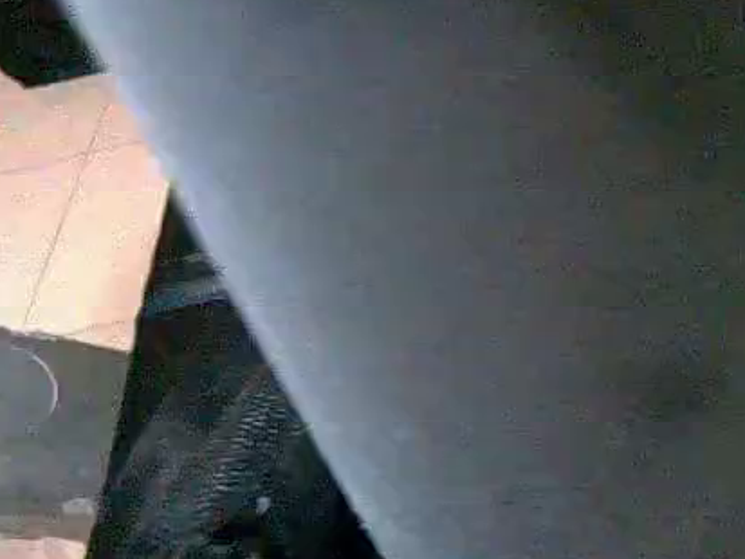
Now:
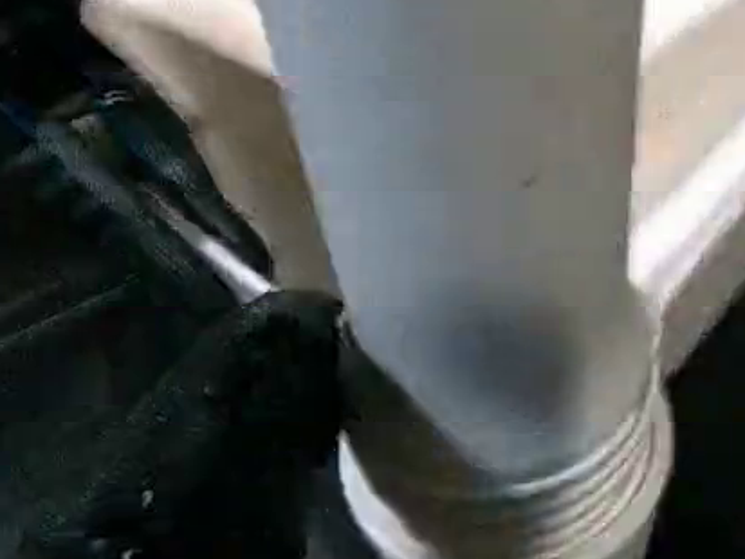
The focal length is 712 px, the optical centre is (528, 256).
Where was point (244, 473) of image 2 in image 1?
on the gripper
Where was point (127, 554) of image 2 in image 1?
on the gripper
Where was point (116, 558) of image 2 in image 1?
on the gripper
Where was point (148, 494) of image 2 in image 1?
on the gripper
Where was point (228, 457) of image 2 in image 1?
on the gripper
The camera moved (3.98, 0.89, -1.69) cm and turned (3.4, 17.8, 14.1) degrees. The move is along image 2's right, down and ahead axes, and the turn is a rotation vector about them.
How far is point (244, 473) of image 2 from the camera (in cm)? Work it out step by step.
Same point in image 1: it moves with the camera, so can't triangulate
Depth by eye ≈ 6.8 cm
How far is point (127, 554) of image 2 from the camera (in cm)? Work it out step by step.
Same point in image 1: it moves with the camera, so can't triangulate
Depth by eye ≈ 5.6 cm
